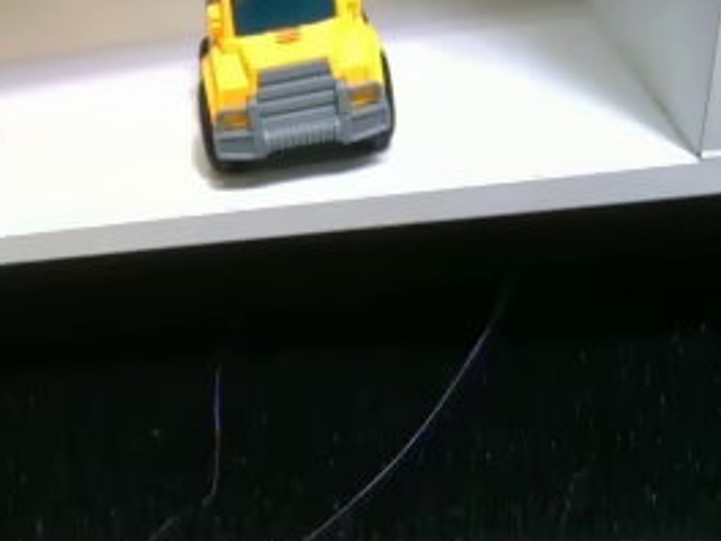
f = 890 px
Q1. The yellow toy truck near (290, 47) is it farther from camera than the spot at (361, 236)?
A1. nope

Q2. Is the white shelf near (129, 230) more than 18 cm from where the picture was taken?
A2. yep

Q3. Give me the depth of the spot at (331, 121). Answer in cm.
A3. 29.0 cm

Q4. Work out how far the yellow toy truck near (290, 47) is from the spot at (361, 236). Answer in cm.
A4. 16.8 cm

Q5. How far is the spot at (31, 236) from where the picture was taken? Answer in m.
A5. 0.298 m

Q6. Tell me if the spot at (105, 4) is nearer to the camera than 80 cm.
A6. yep

